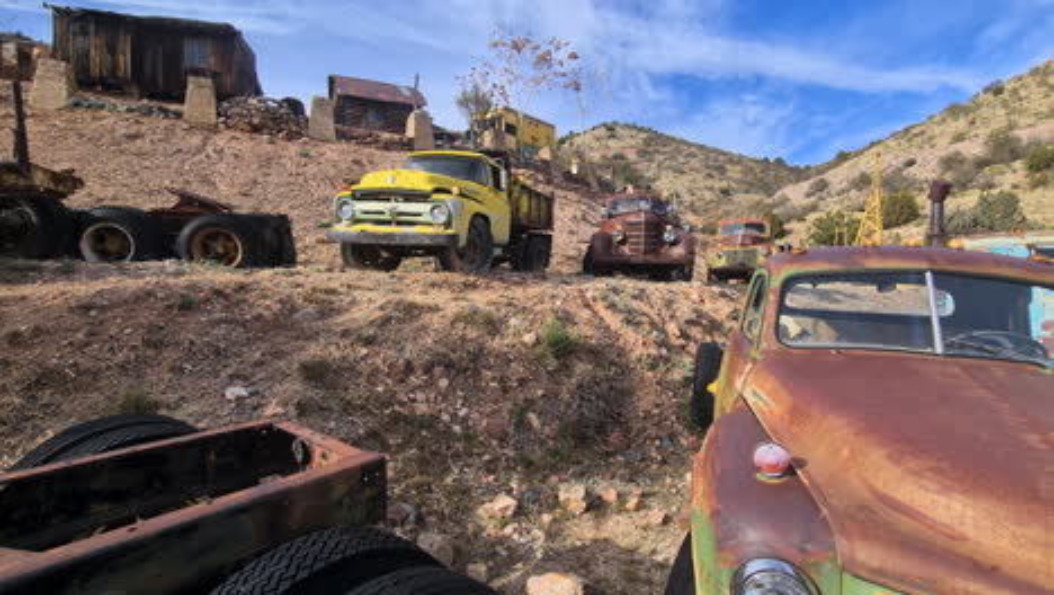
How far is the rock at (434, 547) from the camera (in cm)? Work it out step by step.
Edge pixels: (417, 535), (454, 558)
Real span ~ 23.9 cm
Span in pixels = sqrt((454 - 417)**2 + (558 - 535)**2) = 44 px
Focal length ~ 560 px
Distance from the camera = focal length * real span / span in pixels = 560 * 23.9 / 44 = 304.2 cm
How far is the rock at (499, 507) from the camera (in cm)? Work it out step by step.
Edge pixels: (483, 519), (515, 498)
Real span ~ 24.8 cm
Span in pixels = sqrt((515 - 483)**2 + (519 - 498)**2) = 38 px
Distance from the camera = focal length * real span / span in pixels = 560 * 24.8 / 38 = 365.5 cm
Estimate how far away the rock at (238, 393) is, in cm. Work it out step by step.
Edge pixels: (224, 395), (256, 390)
Real span ~ 25.3 cm
Span in pixels = sqrt((256 - 224)**2 + (395 - 390)**2) = 32 px
Distance from the camera = focal length * real span / span in pixels = 560 * 25.3 / 32 = 442.8 cm
